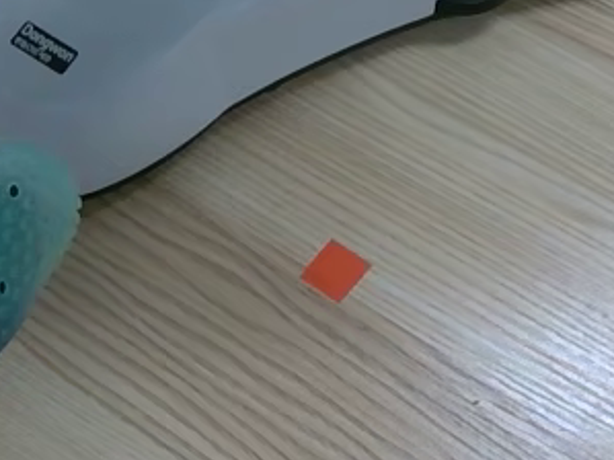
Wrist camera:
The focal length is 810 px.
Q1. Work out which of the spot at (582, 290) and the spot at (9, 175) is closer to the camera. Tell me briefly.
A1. The spot at (9, 175) is nearer the lens.

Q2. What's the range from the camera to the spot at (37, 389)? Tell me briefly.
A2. Around 11.5in.

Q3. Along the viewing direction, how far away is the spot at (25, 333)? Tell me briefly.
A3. 11.8in.

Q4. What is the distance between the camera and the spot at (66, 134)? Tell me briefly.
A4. Roughly 11.3in from the viewpoint.

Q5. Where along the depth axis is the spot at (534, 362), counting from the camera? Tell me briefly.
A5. Estimated at 11.2in.

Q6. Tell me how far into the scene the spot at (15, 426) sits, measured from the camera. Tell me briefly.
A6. Depth: 11.3in.

